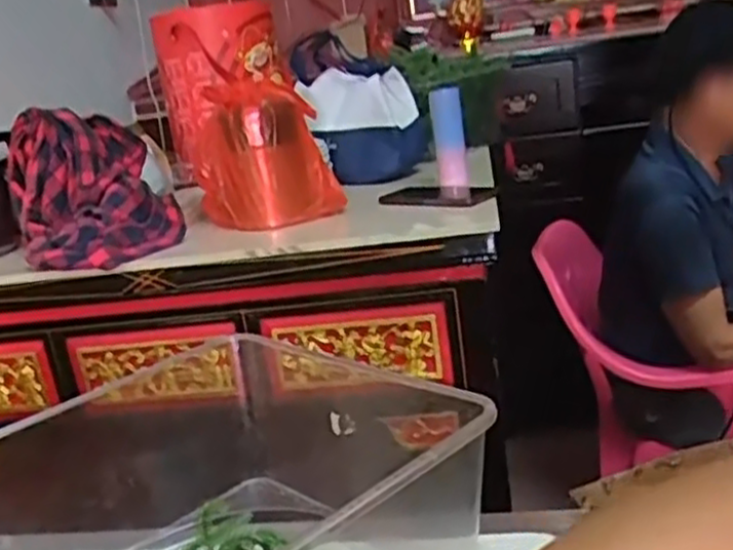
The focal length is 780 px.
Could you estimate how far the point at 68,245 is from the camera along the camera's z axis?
41.35 inches

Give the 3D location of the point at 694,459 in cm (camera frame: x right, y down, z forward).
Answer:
(49.9, 28.0, 118.5)

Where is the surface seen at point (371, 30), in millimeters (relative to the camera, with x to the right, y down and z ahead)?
(14, -724, 2303)

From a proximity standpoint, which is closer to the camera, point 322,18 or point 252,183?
point 252,183

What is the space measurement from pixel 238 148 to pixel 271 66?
52.9 cm

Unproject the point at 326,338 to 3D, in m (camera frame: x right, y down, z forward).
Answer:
(-0.054, 0.086, 1.061)

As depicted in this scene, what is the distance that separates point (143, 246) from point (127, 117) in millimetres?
1199

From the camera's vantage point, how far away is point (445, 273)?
98.4 cm

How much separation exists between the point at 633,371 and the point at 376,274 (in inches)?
25.43

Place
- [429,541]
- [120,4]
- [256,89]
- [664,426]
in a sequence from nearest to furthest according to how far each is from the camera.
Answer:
[429,541] < [256,89] < [664,426] < [120,4]

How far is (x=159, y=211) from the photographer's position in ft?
3.597

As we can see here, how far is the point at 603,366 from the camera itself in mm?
1410

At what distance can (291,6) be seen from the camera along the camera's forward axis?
2.664 metres

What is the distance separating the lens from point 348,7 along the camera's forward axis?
235.0 centimetres

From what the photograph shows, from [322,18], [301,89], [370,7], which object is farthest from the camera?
[322,18]

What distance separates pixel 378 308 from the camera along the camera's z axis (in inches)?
40.83

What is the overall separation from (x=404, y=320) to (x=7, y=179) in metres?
0.623

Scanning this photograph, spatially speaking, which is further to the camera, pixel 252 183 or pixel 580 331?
pixel 580 331

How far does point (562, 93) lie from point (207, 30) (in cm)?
83.9

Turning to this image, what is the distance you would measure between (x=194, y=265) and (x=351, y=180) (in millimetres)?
428

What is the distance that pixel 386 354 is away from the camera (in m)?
1.061

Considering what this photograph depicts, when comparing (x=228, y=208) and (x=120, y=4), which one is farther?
(x=120, y=4)

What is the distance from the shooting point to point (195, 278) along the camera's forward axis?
103.9 centimetres
